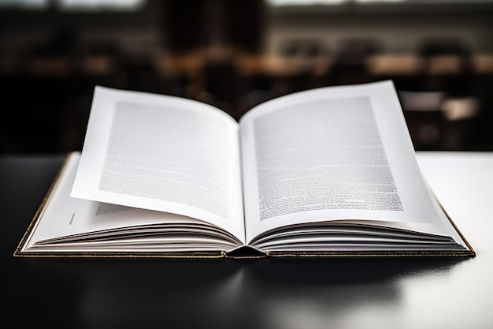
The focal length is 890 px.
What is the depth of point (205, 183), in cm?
72.4
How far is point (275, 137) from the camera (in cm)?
78.3
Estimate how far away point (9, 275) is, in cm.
65.1
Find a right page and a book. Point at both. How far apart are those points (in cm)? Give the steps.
Right page: pixel (335, 162), depth ≈ 74.2 cm
Book: pixel (244, 181), depth ≈ 75.0 cm
Offset across the image ≈ 7.7 cm
Depth offset = 75.0 − 74.2 = 0.8 cm
Total distance = √(offset across the image² + depth offset²) = √(7.7² + 0.8²) = 7.7 cm
